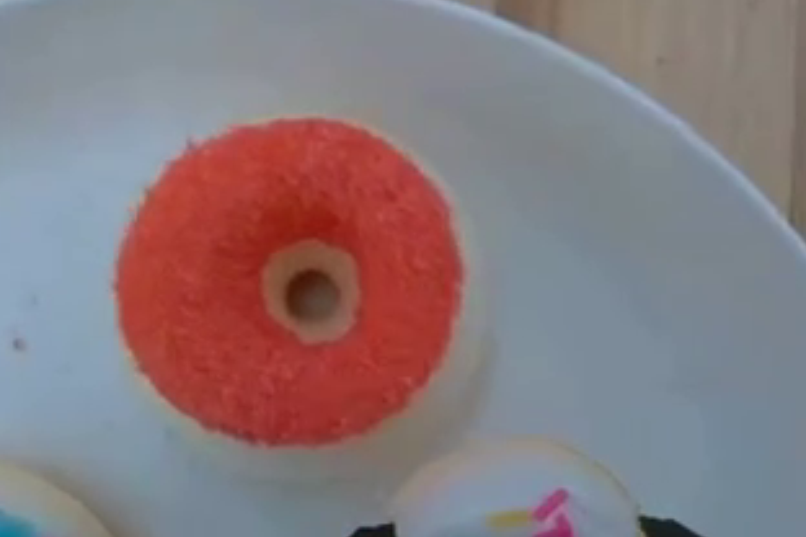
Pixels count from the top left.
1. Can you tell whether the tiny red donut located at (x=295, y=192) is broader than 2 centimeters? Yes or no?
Yes
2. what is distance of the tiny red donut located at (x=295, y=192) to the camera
It's about 4.2 inches away.
